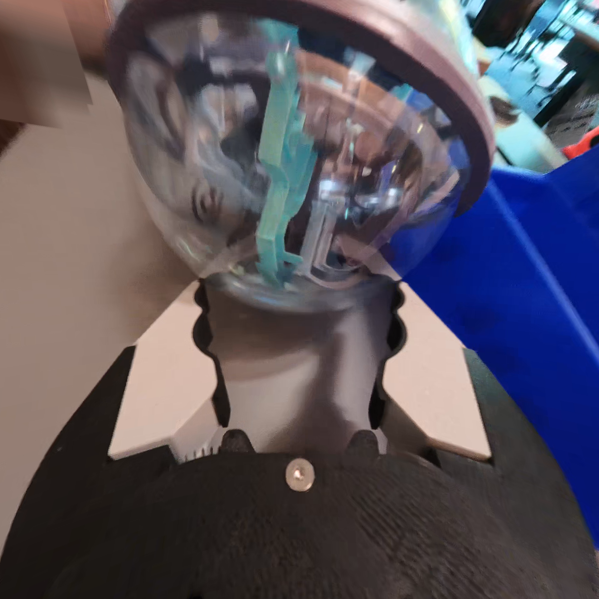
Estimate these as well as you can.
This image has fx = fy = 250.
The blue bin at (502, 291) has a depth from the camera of 12.2cm.
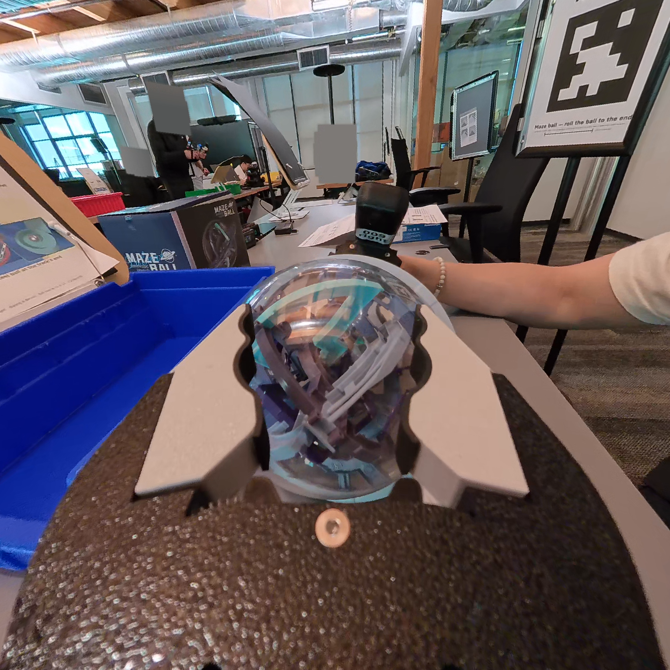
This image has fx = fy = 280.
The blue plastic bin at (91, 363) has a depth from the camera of 32.6cm.
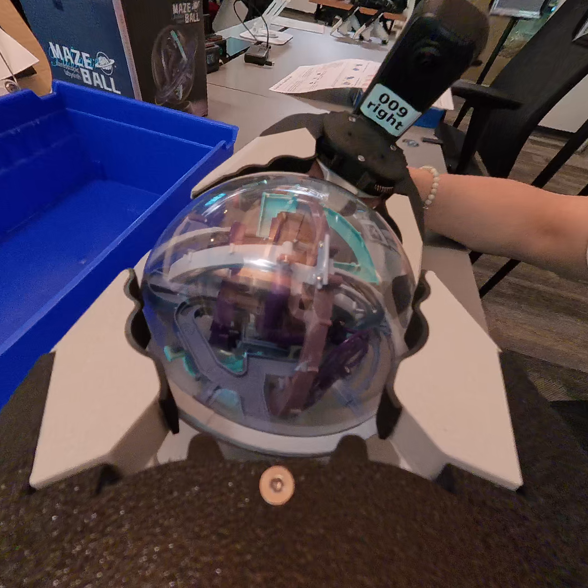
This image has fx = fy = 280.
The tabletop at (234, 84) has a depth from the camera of 67.8cm.
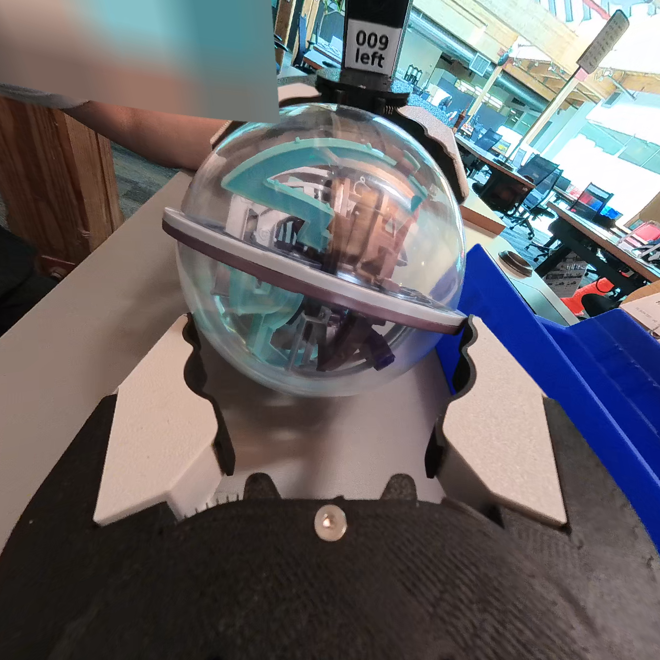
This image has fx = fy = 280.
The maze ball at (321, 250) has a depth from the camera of 10.0cm.
